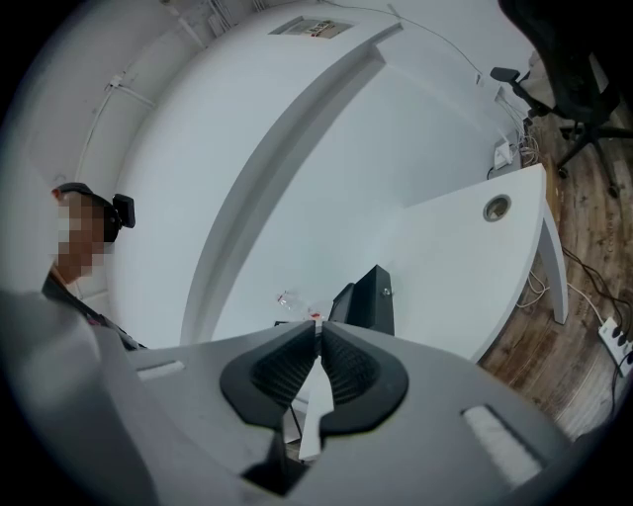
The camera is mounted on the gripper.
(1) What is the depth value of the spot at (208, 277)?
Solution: 74 cm.
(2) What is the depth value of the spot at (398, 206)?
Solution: 66 cm.
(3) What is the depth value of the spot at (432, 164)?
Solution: 62 cm.
